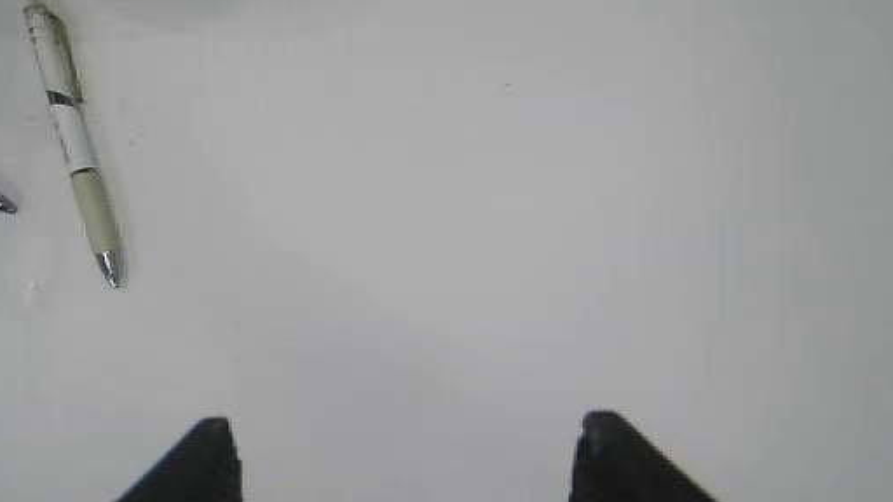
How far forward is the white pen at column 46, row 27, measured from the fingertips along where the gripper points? 317 mm
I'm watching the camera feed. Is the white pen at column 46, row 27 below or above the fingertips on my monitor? above
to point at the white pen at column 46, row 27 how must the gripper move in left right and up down 161 mm to the left and 5 mm up
